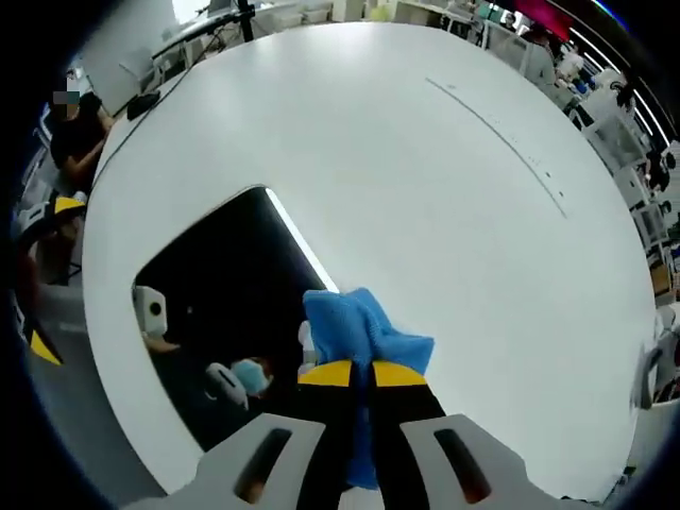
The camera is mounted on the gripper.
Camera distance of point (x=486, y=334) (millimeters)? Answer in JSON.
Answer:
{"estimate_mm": 142}
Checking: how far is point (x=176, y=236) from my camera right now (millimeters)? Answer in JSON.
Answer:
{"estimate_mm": 143}
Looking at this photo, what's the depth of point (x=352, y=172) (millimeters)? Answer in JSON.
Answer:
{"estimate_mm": 176}
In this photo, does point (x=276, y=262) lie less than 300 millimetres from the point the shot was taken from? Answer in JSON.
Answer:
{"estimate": true}
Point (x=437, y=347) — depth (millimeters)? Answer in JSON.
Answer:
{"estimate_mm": 137}
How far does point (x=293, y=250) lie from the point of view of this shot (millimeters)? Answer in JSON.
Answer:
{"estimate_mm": 146}
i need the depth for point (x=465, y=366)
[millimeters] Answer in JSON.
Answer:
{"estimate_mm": 134}
